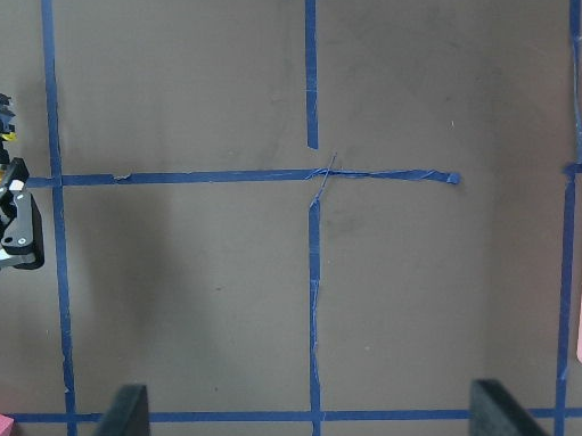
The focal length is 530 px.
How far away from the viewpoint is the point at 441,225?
501 millimetres

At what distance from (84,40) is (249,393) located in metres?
0.369

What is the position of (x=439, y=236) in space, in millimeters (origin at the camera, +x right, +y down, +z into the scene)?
(138, 17, 502)

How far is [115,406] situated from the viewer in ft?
0.434

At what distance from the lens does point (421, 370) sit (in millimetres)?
519

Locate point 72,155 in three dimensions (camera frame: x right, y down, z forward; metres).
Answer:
(-0.205, -0.059, 0.486)

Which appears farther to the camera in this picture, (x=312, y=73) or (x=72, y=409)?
(x=72, y=409)

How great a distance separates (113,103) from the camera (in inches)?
18.89

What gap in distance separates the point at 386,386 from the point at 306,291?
12.1 centimetres

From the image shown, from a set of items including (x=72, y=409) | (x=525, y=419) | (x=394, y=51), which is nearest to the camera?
(x=525, y=419)

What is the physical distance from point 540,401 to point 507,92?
296 mm

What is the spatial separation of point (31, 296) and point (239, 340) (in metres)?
0.207

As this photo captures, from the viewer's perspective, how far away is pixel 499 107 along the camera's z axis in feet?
1.598

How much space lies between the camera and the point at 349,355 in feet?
1.693

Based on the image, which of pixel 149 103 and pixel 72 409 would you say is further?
pixel 72 409

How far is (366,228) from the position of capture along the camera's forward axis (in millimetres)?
500

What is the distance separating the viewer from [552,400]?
525mm

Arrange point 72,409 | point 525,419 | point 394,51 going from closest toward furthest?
point 525,419, point 394,51, point 72,409

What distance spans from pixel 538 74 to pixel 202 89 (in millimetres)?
304

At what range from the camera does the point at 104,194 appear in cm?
49.1

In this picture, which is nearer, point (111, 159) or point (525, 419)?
point (525, 419)

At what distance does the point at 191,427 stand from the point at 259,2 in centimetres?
41.0

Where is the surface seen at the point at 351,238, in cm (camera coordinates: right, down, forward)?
(5.6, 1.9, 50.1)
